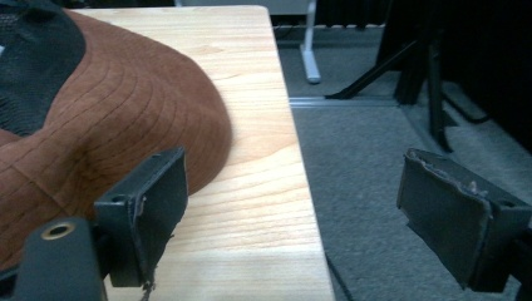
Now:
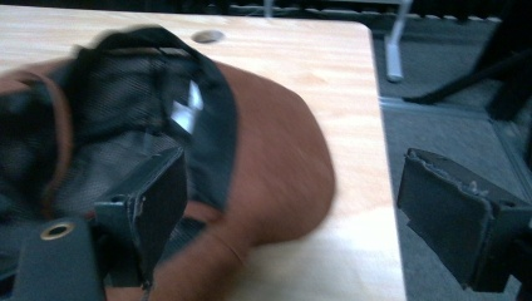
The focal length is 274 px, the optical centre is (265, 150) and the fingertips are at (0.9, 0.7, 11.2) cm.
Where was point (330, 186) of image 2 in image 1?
[224, 130]
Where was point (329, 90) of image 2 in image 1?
[227, 57]
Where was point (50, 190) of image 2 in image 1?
out of view
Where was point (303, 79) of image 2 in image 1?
[199, 51]
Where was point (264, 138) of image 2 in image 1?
[123, 73]
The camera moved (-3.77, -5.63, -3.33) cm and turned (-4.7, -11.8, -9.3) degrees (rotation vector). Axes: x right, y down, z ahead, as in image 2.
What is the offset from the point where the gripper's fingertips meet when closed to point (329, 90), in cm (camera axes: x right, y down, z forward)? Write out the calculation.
In image 1: (227, 57)
Lens distortion: small
With the camera's turn undone = (227, 57) rotated by (4.7, 11.8, 9.3) degrees = (301, 31)
Disparity in y = 31 − 90 = -59 px
Pixels from centre = 31 − 150 = -119 px
Depth = (focal length × move down − pixels from centre × move ahead) ÷ disparity = (274 × (-5.63) − (-119) × (-3.33)) ÷ (-59) = (-1542.62 − 396.27) ÷ (-59) = -1938.89 ÷ (-59) = 32.9 cm
Right of the camera = (x − centre x) × depth ÷ focal length = (329 − 265) × 32.9 ÷ 274 = 7.7 cm
Down from the camera = (y − centre y) × depth ÷ focal length = (90 − 150) × 32.9 ÷ 274 = -7.2 cm
Offset = (right, down, depth) − fingertips = (7.7, -7.2, 32.9) − (0.9, 0.7, 11.2) = (6.8, -7.9, 21.7) cm
If I closed now, would that point be between the fingertips? no
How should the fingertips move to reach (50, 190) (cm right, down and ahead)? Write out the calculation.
In image 1: out of view, so can't triangulate
Estimated depth ≈ 22.5 cm
Right of the camera ≈ -17.9 cm
Down from the camera ≈ 3.3 cm
Offset = (right, down, depth) − fingertips = (-17.9, 3.3, 22.5) − (0.9, 0.7, 11.2) = (-18.8, 2.6, 11.3) cm
If I closed now, would that point be between the fingertips? no
